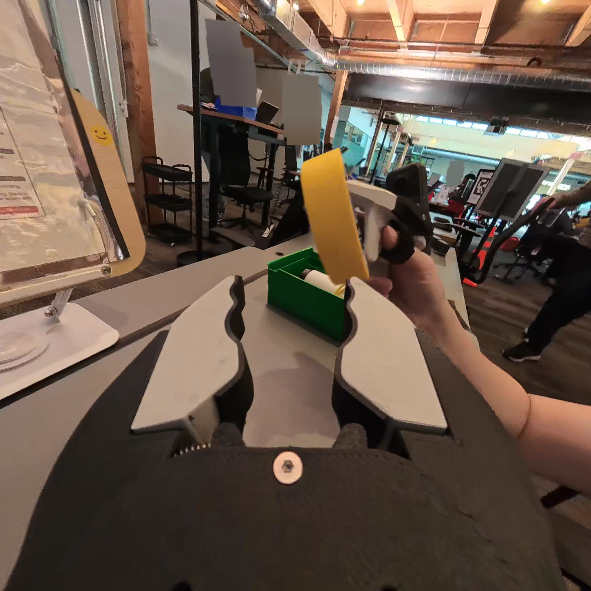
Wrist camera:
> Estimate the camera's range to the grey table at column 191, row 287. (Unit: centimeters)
59.2
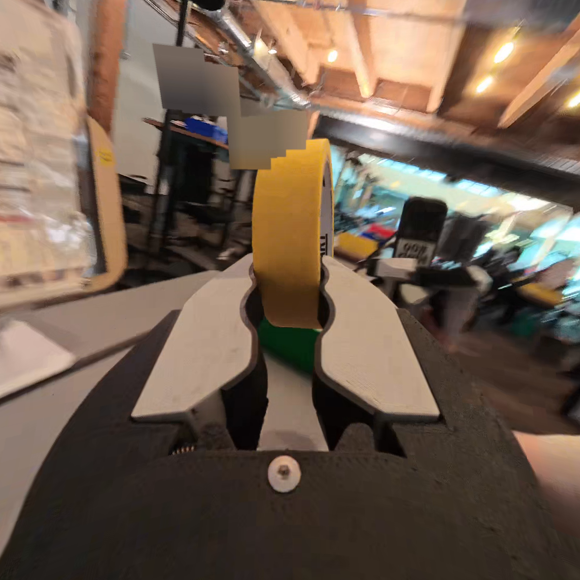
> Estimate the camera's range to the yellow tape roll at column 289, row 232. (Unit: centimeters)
10.7
